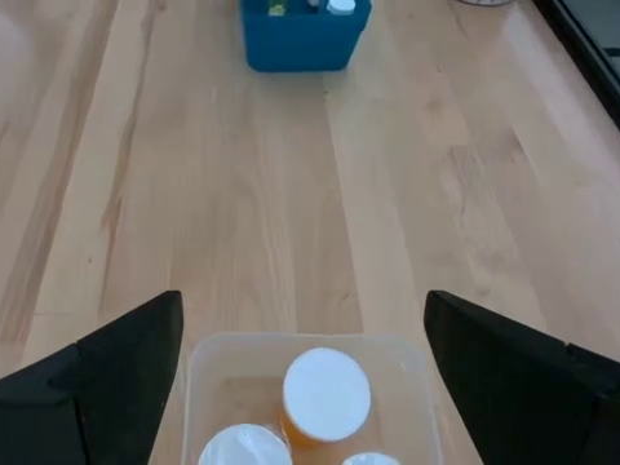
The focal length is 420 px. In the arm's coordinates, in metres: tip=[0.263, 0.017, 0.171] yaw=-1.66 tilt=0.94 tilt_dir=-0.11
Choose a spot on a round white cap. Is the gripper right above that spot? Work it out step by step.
Round white cap: pixel (326, 381)
Where the gripper would land: (277, 404)
Gap right in the image: about 0.024 m
Gap up in the image: about 0.009 m
Image right, in the arm's axes = (cos(yaw), sin(yaw)) = (cos(-1.66), sin(-1.66)) = (-0.089, -0.996)
Image up, in the arm's axes = (-sin(yaw), cos(yaw)) = (0.996, -0.089)
Move = gap right * image right + gap up * image up = 0.024 * (-0.089, -0.996) + 0.009 * (0.996, -0.089) = (0.007, -0.025) m
Goal = tip + move = (0.263, 0.017) + (0.007, -0.025) = (0.270, -0.008) m
Length of the move = sqrt(0.007^2 + (-0.025)^2) = 0.026 m
Lined up (within 0.02 m)? 0.026 >= 0.02, so no
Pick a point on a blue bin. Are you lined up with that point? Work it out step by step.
Blue bin: pixel (302, 40)
Where the gripper would land: (277, 404)
Gap right in the image: about 0.032 m
Gap up in the image: about 0.338 m
Image right, in the arm's axes = (cos(yaw), sin(yaw)) = (cos(-1.66), sin(-1.66)) = (-0.089, -0.996)
Image up, in the arm's axes = (-sin(yaw), cos(yaw)) = (0.996, -0.089)
Move = gap right * image right + gap up * image up = 0.032 * (-0.089, -0.996) + 0.338 * (0.996, -0.089) = (0.334, -0.062) m
Goal = tip + move = (0.263, 0.017) + (0.334, -0.062) = (0.597, -0.045) m
Length of the move = sqrt(0.334^2 + (-0.062)^2) = 0.340 m
Lined up (within 0.02 m)? 0.340 >= 0.02, so no
